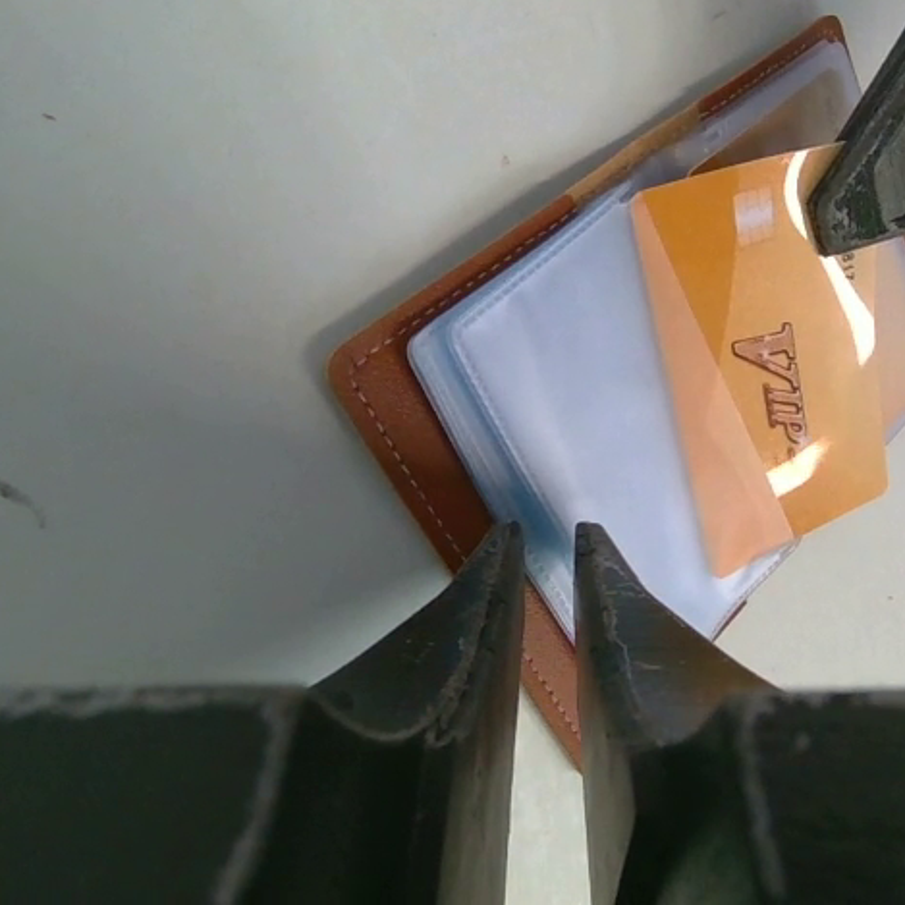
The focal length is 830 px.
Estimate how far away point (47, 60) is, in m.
0.107
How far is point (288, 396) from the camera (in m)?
0.129
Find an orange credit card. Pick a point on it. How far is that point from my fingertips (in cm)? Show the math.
Where the fingertips would meet: at (545, 544), depth: about 14.9 cm
Orange credit card: at (763, 307), depth: about 17.5 cm
Ahead = object depth - fingertip depth = 17.5 - 14.9 = 2.6 cm
Right of the fingertips: about 4.6 cm
Down from the fingertips: about -4.7 cm
Total distance = sqrt(ahead^2 + right^2 + down^2) = sqrt(2.6^2 + 4.6^2 + (-4.7)^2) = 7.1 cm
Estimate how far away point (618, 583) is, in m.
0.112
